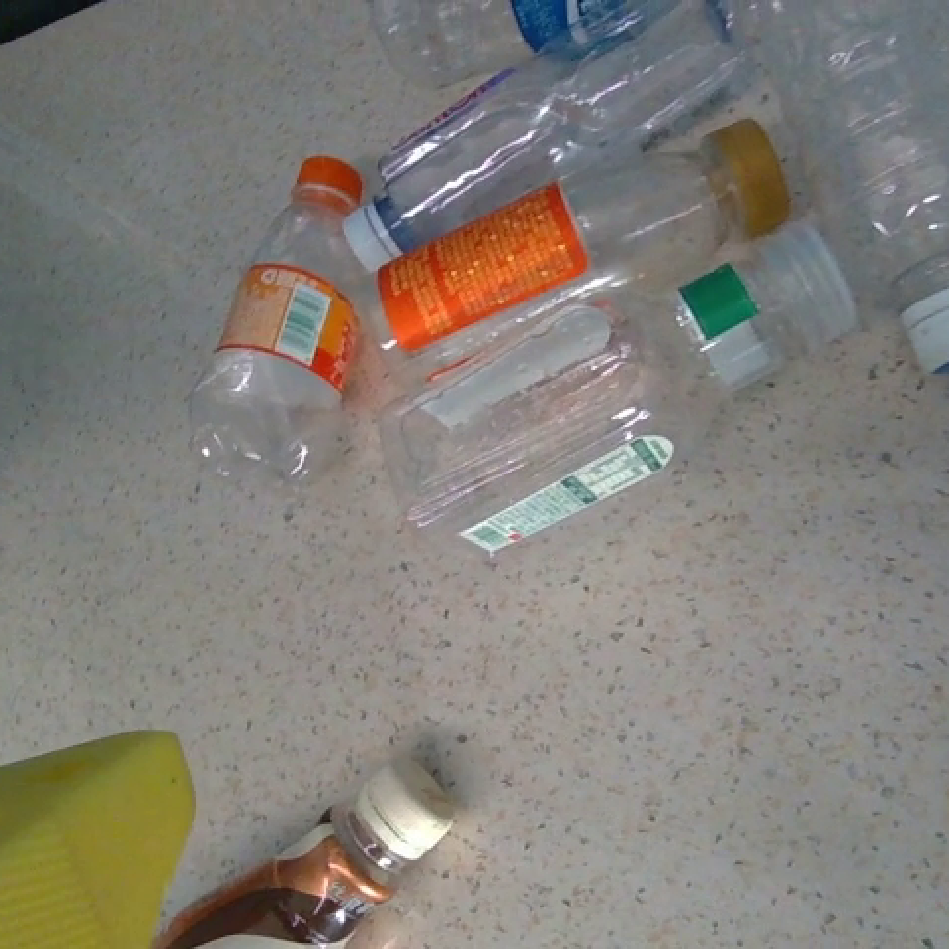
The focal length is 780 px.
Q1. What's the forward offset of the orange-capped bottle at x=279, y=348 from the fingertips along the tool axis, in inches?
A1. 9.3 inches

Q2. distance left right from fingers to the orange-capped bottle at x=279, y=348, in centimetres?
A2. 11.6 centimetres to the left

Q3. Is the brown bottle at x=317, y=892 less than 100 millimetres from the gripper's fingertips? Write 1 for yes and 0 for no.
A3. 0

